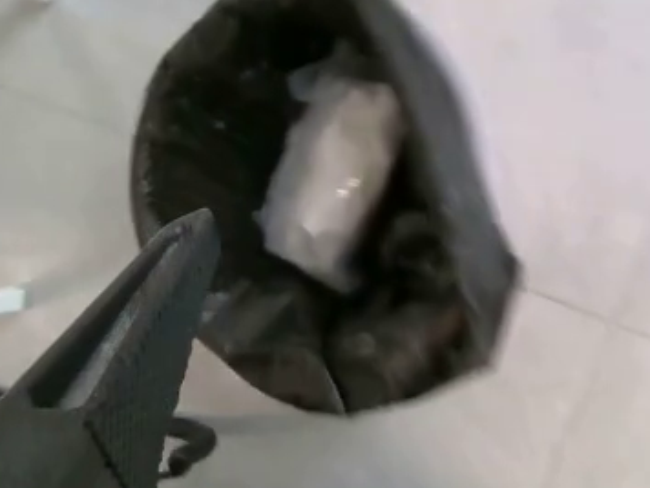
Query: Depth estimate for point (185, 441), please. Use cm. A rough figure will do.
Result: 71
Query: Measure point (534, 220) to point (185, 441), straight line. Use cm. A rough figure will do.
Result: 47
Query: Tell me: point (52, 244) or point (534, 220), which is nearer the camera?
Result: point (534, 220)
Query: Need depth of point (31, 130) from the camera. Use cm. A rough figure will do.
Result: 75
Query: Need depth of point (336, 445) from the camera. Use cm. A rough figure will do.
Result: 65
Query: What's the range from the camera to point (557, 388)? Use cm. A rough figure will do.
Result: 56
